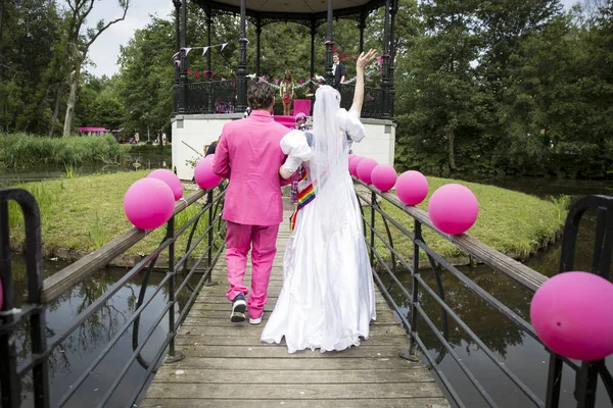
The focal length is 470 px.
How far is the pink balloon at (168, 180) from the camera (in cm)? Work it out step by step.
Endpoints: (152, 171), (182, 196)
True size ≈ 23.7 cm
Apparent size = √((182 − 152)² + (196 − 171)²) = 39 px
Depth = focal length × true size ÷ apparent size = 470 × 23.7 ÷ 39 = 285.6 cm
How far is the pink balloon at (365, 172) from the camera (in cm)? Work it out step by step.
Endpoints: (369, 158), (362, 181)
True size ≈ 21.5 cm
Apparent size = √((369 − 362)² + (181 − 158)²) = 24 px
Depth = focal length × true size ÷ apparent size = 470 × 21.5 ÷ 24 = 421.0 cm
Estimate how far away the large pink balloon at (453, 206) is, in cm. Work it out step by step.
Endpoints: (453, 183), (453, 235)
True size ≈ 23.9 cm
Apparent size = 235 − 183 = 52 px
Depth = focal length × true size ÷ apparent size = 470 × 23.9 ÷ 52 = 216.0 cm
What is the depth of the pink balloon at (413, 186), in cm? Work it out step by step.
Endpoints: (411, 170), (411, 206)
True size ≈ 22.5 cm
Apparent size = 206 − 170 = 36 px
Depth = focal length × true size ÷ apparent size = 470 × 22.5 ÷ 36 = 293.8 cm
